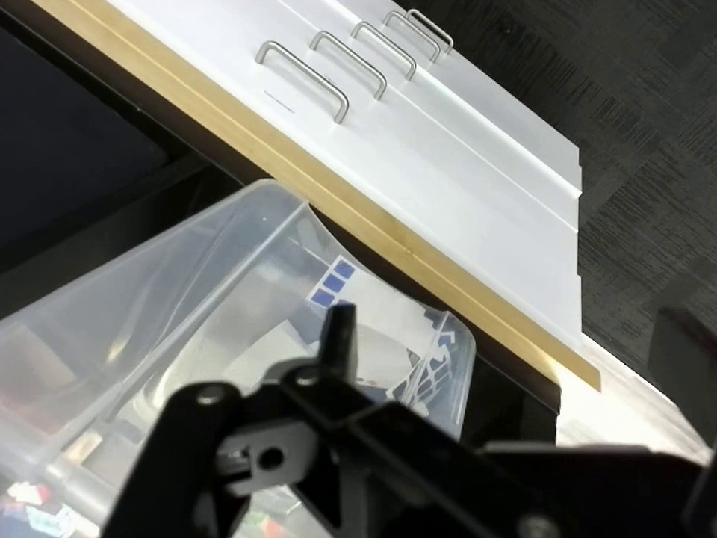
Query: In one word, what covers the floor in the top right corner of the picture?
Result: Carpet
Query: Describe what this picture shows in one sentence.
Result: A tilted close-up view past a black gripper shows a clear plastic bin holding papers and other small items, beside a white cabinet with metal handles and a wooden edge, with dark carpet beyond.
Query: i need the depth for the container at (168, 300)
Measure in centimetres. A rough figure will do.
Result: 32 centimeters
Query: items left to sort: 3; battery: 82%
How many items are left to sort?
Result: 3 items
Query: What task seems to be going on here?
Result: The gripper seems to be reaching toward a clear plastic bin, perhaps to pick something up or put something in.
